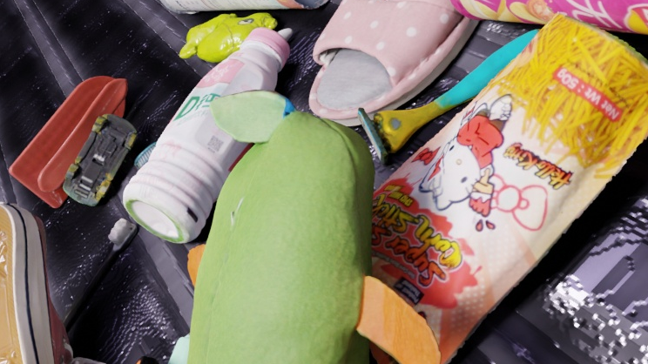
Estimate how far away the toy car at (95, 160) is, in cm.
76.1
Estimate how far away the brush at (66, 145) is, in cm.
81.0
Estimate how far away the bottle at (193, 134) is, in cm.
65.4
